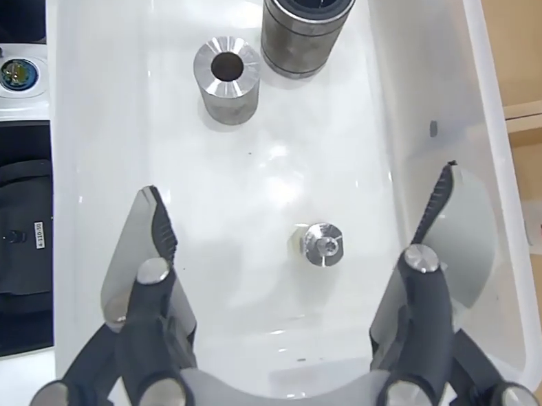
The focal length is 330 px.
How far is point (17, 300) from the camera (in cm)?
49.0
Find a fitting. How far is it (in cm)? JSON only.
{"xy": [319, 243], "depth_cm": 19.5}
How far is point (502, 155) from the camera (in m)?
0.151
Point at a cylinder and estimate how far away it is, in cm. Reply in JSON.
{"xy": [228, 80], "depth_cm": 19.8}
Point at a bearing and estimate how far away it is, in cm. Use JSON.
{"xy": [303, 16], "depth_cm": 17.6}
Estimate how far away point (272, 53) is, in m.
0.224
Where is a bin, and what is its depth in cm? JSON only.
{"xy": [470, 36], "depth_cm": 16.0}
